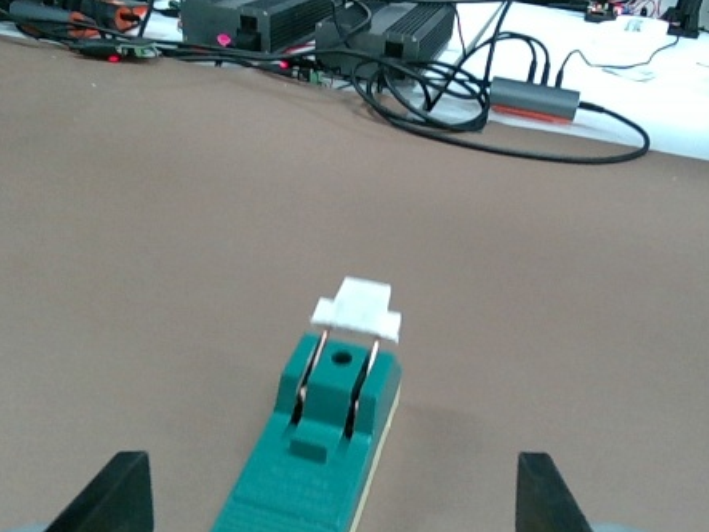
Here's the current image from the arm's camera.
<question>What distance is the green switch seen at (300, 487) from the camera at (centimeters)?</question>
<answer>That's 22.4 centimeters.</answer>
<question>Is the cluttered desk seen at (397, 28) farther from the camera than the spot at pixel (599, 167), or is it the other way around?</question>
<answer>The farther one is the cluttered desk seen at (397, 28).</answer>
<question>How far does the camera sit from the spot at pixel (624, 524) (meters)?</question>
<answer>Estimated at 0.252 meters.</answer>
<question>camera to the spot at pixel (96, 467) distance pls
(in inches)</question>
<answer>10.4 inches or so.</answer>
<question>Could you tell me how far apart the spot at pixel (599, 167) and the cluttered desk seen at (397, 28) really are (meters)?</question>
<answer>I'd say 0.292 meters.</answer>
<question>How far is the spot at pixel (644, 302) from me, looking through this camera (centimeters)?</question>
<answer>38.2 centimeters from the camera.</answer>
